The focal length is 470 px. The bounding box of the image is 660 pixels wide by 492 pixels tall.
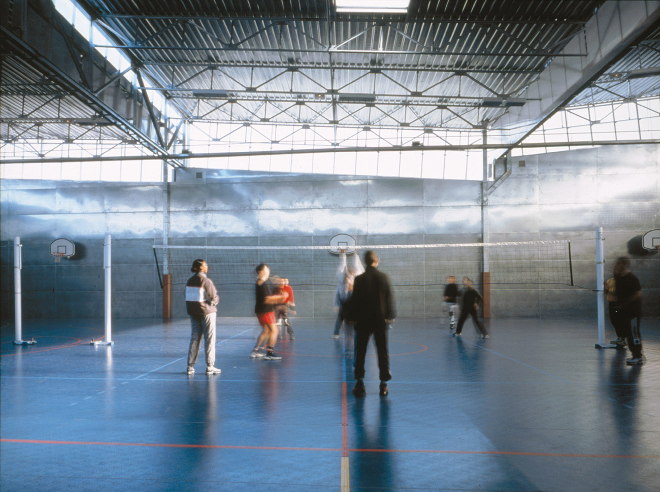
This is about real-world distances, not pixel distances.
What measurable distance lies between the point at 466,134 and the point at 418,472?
58.7 feet

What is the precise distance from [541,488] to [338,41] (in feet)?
38.8

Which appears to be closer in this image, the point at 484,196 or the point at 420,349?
the point at 420,349

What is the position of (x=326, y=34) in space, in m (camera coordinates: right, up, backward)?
(-0.10, 5.54, -12.41)

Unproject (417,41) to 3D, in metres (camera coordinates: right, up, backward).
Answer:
(2.24, 5.24, -12.13)

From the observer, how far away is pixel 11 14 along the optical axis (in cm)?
884

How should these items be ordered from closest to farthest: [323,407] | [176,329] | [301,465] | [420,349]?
[301,465] → [323,407] → [420,349] → [176,329]

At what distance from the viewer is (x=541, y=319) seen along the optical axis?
1797cm

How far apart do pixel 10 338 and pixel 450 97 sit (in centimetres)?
1367

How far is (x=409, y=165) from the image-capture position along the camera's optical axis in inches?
760

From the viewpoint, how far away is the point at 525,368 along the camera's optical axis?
7.81m

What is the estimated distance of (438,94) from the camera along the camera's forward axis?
54.0 ft

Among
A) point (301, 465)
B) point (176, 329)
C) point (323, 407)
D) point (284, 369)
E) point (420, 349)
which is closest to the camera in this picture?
point (301, 465)

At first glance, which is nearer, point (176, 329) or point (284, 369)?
point (284, 369)

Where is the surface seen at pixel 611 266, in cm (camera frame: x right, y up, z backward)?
(1070, -77, -1803)

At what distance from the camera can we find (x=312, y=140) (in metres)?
19.3

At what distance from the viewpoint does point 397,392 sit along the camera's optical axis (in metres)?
6.20

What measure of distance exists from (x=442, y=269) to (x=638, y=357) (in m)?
10.6

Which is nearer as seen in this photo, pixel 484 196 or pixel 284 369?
pixel 284 369

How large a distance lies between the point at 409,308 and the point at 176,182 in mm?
10960

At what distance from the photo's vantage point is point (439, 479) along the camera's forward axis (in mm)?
3492

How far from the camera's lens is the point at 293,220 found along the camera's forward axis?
762 inches

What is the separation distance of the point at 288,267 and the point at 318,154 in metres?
4.87
